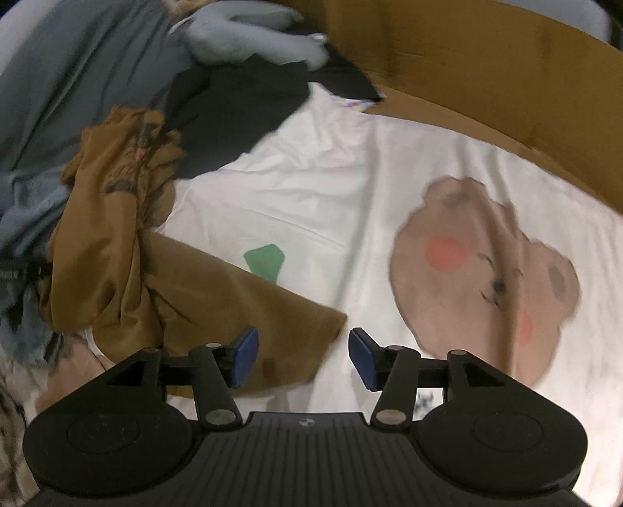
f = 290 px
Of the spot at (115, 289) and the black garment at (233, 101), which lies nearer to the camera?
The spot at (115, 289)

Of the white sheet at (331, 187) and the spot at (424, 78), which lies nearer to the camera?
The white sheet at (331, 187)

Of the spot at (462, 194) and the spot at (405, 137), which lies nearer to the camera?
The spot at (462, 194)

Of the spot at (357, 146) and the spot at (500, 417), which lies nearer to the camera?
The spot at (500, 417)

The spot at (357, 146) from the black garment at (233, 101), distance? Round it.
19 cm

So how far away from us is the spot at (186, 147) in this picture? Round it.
39 cm

